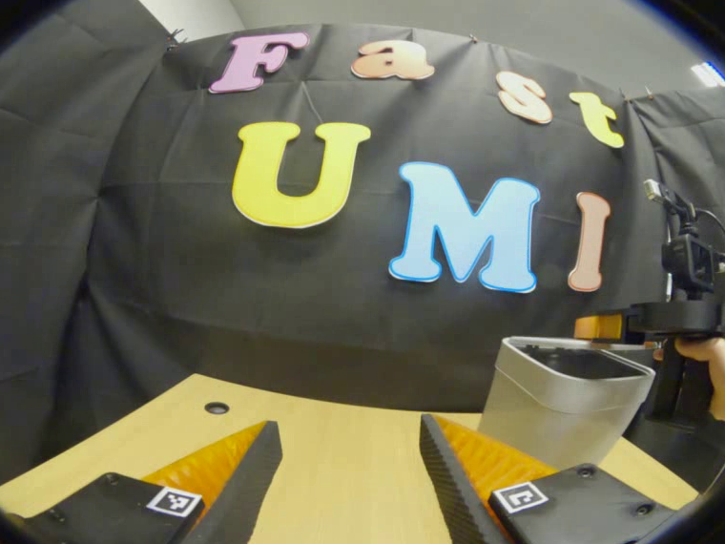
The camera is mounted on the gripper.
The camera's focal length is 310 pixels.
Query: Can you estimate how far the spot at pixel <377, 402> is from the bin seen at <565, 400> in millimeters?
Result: ~533 mm
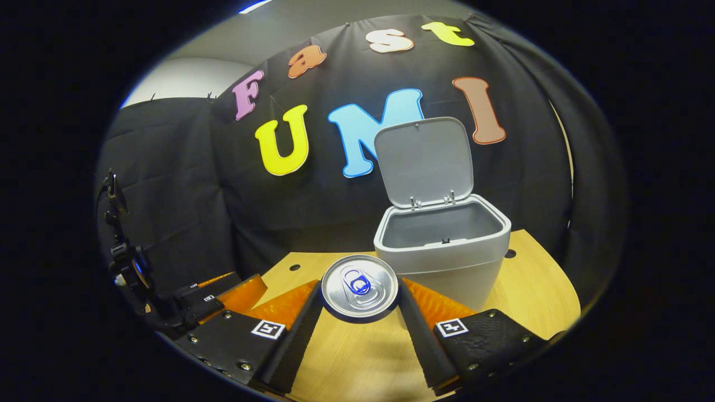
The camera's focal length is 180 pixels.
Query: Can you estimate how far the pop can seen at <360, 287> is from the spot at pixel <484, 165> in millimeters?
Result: ~631 mm
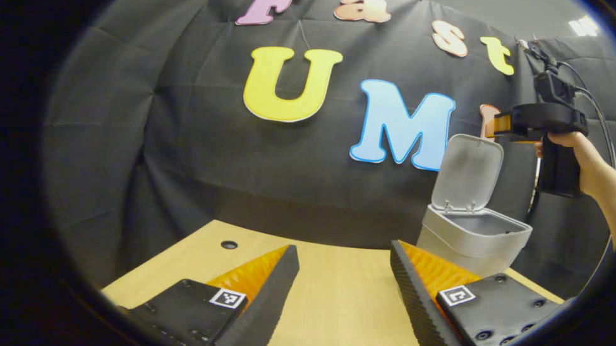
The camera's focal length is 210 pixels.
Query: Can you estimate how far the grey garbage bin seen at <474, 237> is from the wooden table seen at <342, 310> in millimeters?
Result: ~345 mm
